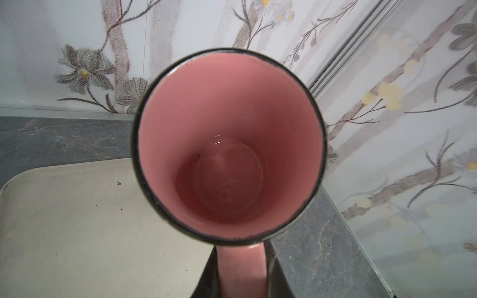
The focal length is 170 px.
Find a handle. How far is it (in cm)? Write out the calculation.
Pixel: (242, 261)
Edge pixels: (218, 273), (266, 270)
Apparent size = sqrt((266 - 218)**2 + (273 - 270)**2) = 48 px
True size ~ 2.0 cm
Depth = focal length * true size / apparent size = 170 * 2.0 / 48 = 7.1 cm
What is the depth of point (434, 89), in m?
0.441
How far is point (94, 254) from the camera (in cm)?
24.0
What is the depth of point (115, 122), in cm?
37.5
